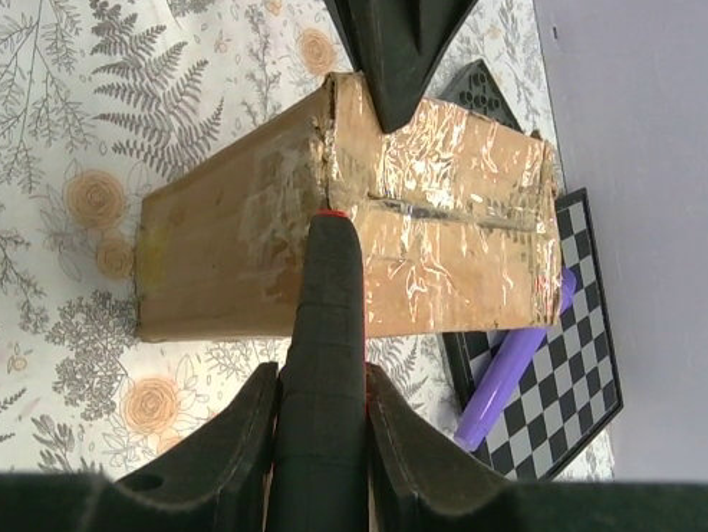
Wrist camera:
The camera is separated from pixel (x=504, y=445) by 24 in.
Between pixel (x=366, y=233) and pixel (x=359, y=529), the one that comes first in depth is pixel (x=359, y=529).
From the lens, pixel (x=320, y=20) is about 20 in away.
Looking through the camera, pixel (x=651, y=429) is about 31 in away.
